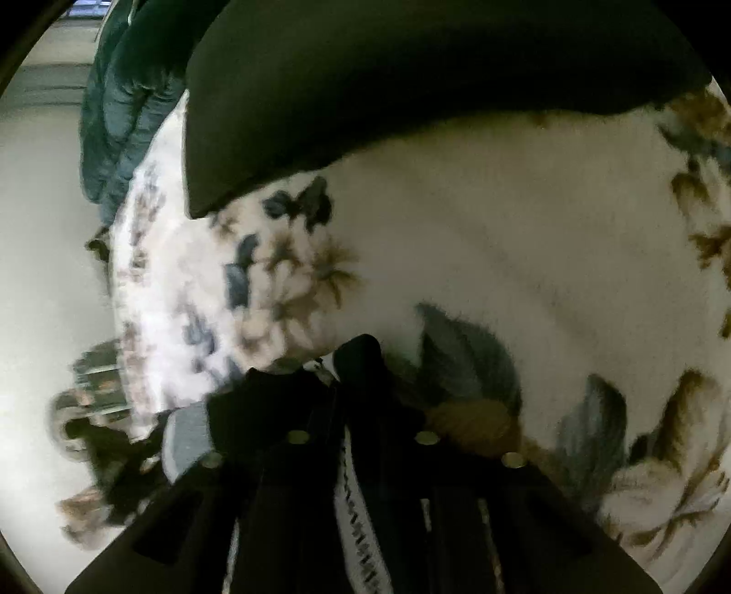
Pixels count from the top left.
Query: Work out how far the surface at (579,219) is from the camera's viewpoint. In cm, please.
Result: approx. 7.5 centimetres
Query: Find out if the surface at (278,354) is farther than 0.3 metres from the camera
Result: nope
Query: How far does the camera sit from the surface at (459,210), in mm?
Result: approx. 99 millimetres
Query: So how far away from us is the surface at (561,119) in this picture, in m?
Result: approx. 0.071 metres
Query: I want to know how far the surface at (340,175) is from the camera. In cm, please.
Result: approx. 12.8 centimetres
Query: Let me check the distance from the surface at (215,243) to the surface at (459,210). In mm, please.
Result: approx. 179 millimetres
